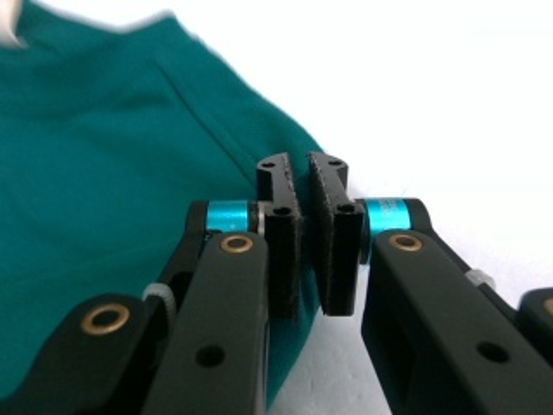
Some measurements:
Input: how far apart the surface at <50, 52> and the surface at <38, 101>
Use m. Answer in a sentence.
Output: In the real scene, the surface at <50, 52> and the surface at <38, 101> are separated by 0.022 m, point to point.
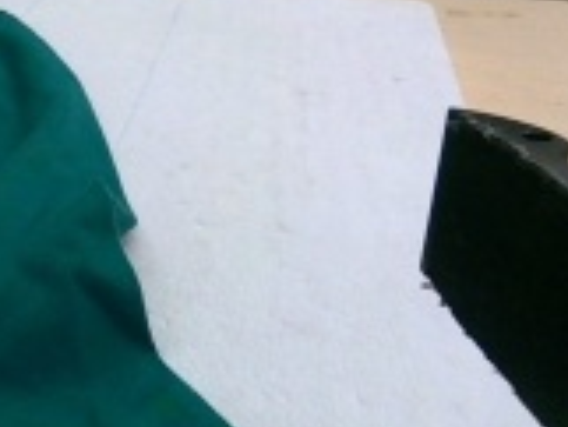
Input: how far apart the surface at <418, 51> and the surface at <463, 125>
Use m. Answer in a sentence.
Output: In the real scene, the surface at <418, 51> and the surface at <463, 125> are separated by 0.258 m, point to point.
